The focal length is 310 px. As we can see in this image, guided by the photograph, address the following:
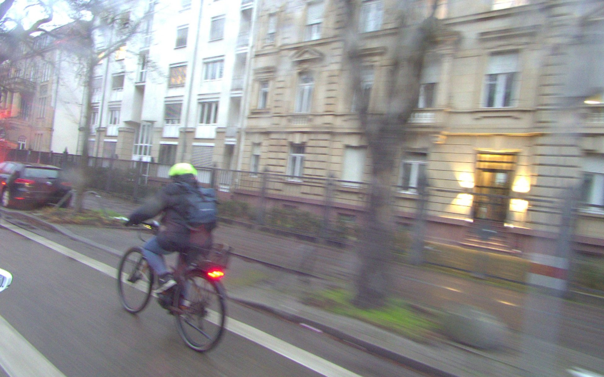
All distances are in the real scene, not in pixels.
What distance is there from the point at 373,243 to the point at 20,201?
446 inches

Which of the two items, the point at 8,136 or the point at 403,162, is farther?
the point at 8,136

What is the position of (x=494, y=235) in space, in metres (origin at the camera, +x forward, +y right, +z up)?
(7.20, 4.45, -0.86)

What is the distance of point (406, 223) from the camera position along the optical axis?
13891 mm

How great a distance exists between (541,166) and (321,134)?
30.8 feet

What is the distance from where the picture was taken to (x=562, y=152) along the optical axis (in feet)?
36.4

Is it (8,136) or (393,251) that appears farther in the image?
(8,136)

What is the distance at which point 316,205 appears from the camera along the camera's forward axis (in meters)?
16.1

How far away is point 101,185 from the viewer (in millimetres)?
16650

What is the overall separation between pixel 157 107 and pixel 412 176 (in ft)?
65.0

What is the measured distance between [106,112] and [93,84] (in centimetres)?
2256

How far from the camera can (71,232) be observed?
24.4 ft

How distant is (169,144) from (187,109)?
290cm

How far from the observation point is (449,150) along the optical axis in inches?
519

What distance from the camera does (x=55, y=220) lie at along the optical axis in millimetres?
8092

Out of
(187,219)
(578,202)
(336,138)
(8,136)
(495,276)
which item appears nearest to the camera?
(187,219)

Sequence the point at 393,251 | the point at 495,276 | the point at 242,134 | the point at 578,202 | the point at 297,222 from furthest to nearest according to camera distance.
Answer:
the point at 242,134 > the point at 297,222 > the point at 495,276 > the point at 578,202 > the point at 393,251

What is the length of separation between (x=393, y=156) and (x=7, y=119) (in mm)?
47957

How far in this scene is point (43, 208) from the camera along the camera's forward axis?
35.6ft

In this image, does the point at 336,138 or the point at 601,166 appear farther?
the point at 336,138

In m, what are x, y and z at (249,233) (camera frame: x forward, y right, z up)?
(9.93, -1.72, -1.13)

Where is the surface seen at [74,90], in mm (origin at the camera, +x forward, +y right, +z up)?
(36004, -26550, 11846)

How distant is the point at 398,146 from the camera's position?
430cm
